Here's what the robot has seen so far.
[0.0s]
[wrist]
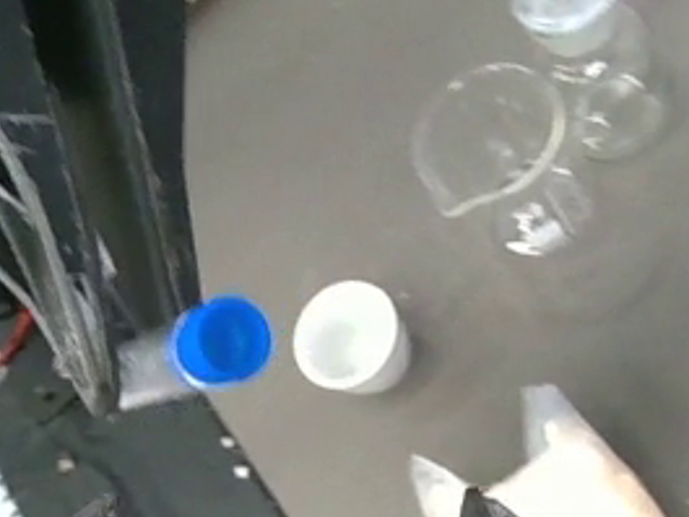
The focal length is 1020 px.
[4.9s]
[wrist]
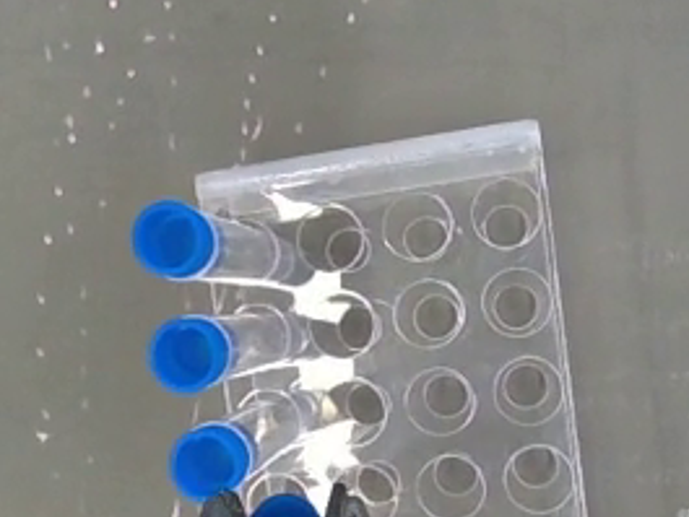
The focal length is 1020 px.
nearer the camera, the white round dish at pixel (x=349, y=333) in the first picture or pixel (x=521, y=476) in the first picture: pixel (x=521, y=476) in the first picture
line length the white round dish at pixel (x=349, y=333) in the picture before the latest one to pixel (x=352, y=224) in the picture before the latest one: 3.0 inches
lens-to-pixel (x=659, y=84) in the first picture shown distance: 17.4 inches
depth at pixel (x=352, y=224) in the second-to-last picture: 19.2 inches
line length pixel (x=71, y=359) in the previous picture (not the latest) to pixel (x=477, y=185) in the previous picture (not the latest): 11.9 inches
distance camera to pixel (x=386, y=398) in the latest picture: 9.9 inches
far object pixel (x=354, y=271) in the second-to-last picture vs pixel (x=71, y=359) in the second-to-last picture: pixel (x=354, y=271) in the second-to-last picture
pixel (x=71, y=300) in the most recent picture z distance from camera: 10.5 inches
